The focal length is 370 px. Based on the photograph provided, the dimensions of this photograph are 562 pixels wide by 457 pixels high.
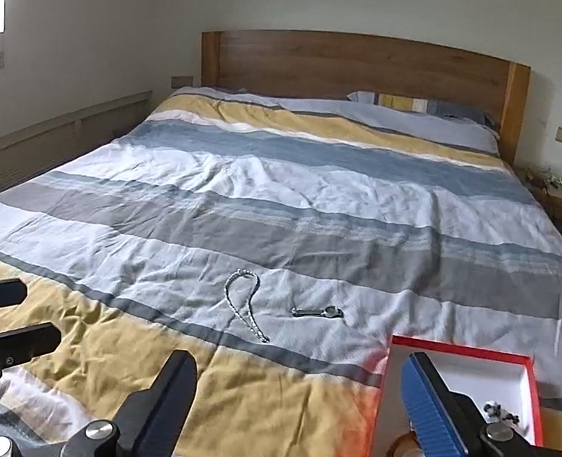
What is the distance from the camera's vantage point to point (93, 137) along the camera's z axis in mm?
1988

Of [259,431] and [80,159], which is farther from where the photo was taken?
[80,159]

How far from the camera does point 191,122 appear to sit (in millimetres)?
1636

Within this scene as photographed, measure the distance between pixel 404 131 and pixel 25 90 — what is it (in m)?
1.839

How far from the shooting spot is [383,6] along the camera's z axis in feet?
5.555

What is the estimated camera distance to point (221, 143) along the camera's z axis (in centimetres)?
140.3

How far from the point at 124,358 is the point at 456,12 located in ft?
6.804

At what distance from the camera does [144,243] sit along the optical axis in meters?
0.715

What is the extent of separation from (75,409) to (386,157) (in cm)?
125.4

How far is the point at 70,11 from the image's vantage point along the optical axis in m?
1.513

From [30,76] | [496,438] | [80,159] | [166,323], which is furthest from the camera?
[30,76]

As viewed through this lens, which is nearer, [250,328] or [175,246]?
[250,328]

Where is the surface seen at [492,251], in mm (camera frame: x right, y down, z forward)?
(467, 43, 728)

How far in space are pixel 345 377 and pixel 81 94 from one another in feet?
6.778

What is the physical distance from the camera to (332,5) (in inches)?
70.00

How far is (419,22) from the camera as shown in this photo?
1669 millimetres

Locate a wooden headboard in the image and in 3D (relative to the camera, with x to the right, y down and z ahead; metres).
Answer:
[370,64], at (0.462, -0.882, 1.810)

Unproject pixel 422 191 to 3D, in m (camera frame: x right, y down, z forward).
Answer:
(0.410, -0.114, 1.027)
